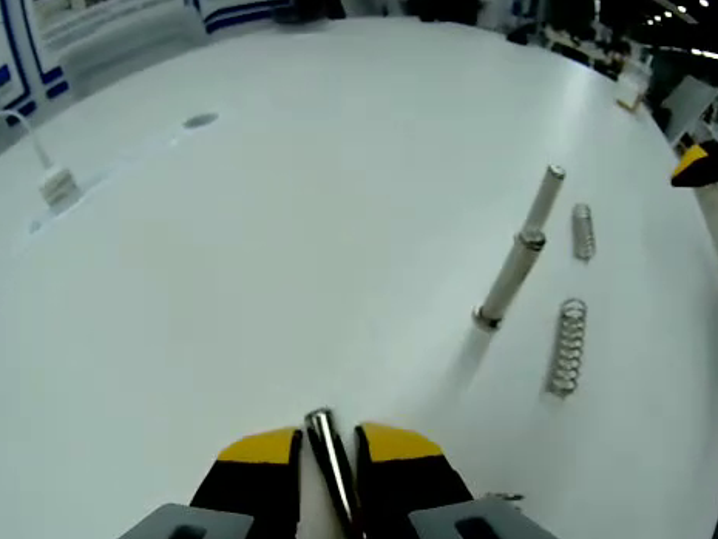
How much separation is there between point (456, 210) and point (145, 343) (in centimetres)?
20.5

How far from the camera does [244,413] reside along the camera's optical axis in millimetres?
122

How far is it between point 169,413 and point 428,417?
11.4 cm

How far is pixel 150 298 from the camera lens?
0.514 ft

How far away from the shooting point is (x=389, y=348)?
147 millimetres

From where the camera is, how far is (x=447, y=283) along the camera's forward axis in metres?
0.173

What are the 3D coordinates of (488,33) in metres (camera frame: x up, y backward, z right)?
(1.054, -1.111, 0.619)

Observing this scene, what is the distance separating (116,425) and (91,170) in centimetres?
29.1

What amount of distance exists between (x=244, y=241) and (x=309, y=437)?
0.120 m

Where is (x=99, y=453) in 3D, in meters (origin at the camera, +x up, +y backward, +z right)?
(-0.086, -0.098, -0.117)

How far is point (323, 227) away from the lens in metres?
0.197

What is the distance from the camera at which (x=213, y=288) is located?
0.164m

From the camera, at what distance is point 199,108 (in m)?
0.338

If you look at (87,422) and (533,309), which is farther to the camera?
(533,309)

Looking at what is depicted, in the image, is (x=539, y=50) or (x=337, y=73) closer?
(x=337, y=73)

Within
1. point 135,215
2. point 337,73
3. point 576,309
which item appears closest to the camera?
point 576,309

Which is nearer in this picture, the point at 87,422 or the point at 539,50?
the point at 87,422

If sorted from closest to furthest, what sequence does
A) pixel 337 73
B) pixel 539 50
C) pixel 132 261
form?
pixel 132 261 → pixel 337 73 → pixel 539 50

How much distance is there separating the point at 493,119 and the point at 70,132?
647mm

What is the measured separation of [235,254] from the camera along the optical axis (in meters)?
0.181

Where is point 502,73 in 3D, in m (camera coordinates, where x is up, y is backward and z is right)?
(0.387, -0.525, 0.297)

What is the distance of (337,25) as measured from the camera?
2.830 ft

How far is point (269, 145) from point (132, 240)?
14.2cm
